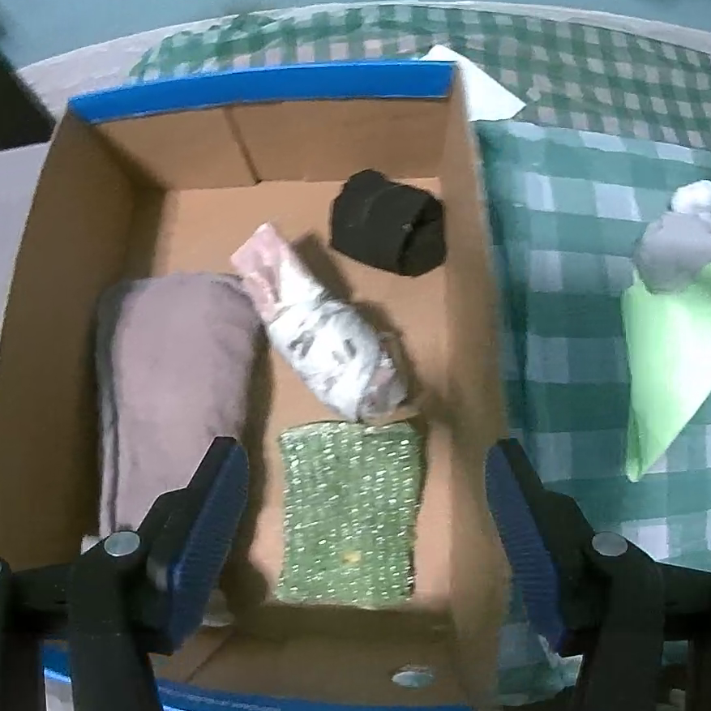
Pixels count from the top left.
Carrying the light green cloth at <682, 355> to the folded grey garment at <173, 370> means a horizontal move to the left in the frame.
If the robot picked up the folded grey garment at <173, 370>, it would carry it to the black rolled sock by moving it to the right in the frame.
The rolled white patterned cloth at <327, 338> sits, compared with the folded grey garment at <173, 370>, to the right in the photo.
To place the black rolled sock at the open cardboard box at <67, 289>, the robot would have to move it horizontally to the left in the image.
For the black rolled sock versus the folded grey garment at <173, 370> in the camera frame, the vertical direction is up.
